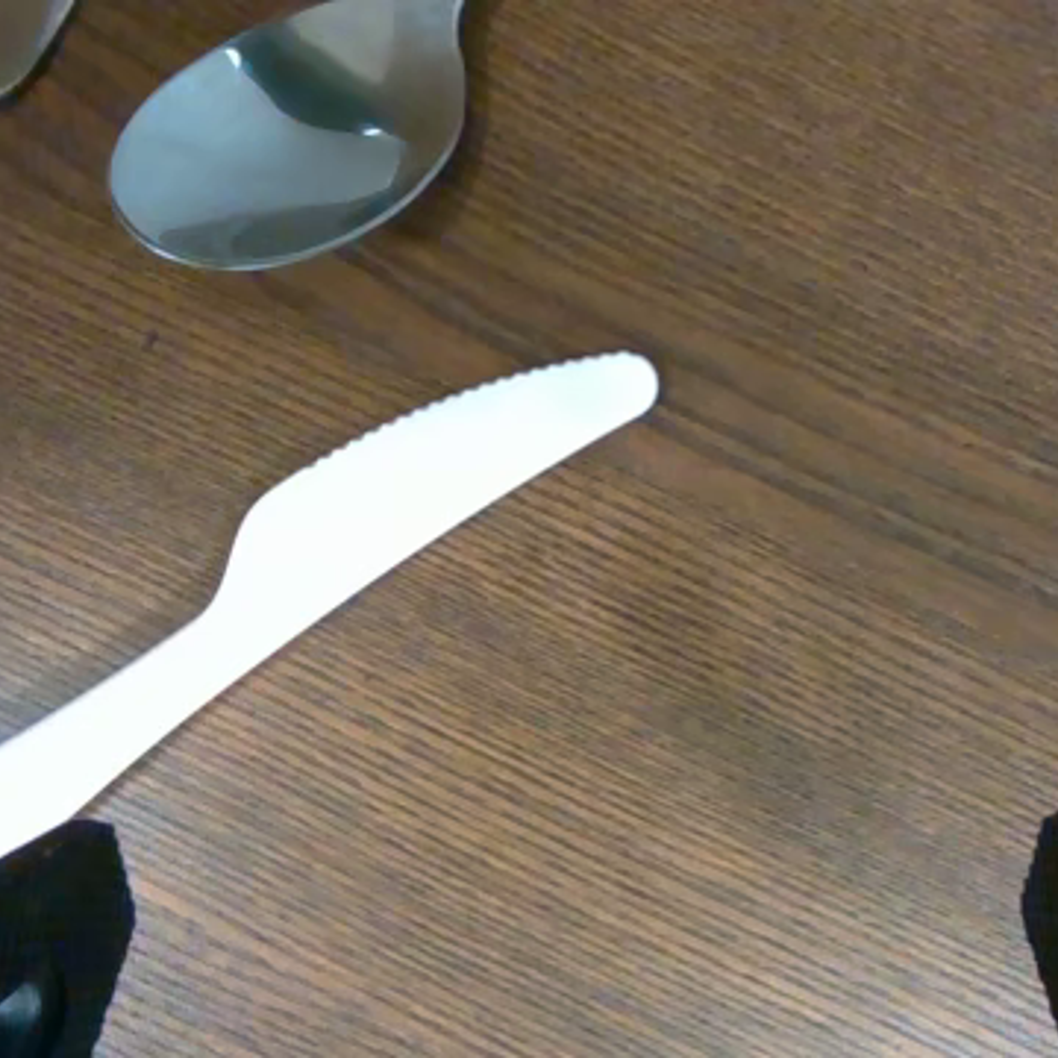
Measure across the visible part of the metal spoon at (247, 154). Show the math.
True span ≈ 6.0 cm
Opposite edges: (116, 204), (465, 73)
Apparent span = √((465 − 116)² + (204 − 73)²) = 373 px
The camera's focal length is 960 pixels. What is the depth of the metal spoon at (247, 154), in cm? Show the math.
Depth = focal length × true span / apparent span = 960 × 6.0 / 373 = 15.4 cm
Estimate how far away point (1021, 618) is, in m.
0.160
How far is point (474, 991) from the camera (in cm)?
15.8
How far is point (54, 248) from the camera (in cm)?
16.6
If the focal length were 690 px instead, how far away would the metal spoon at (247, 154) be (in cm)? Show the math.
Depth = focal length × true span / apparent span = 690 × 6.0 / 373 = 11.1 cm
